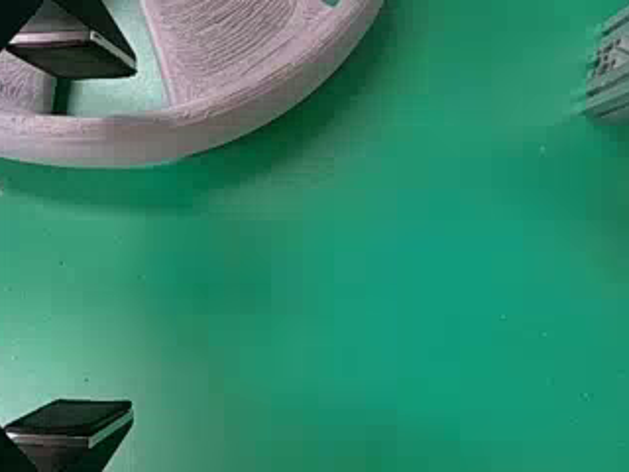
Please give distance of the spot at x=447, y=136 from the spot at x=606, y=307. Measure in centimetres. 13.6 cm
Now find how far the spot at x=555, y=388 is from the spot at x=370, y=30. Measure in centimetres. 22.0 cm
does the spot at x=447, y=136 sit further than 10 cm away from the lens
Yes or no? yes
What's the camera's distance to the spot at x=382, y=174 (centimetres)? 21.9 cm
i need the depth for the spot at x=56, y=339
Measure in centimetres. 19.8 cm
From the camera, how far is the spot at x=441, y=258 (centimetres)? 22.1 cm
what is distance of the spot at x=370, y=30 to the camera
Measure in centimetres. 22.4 cm
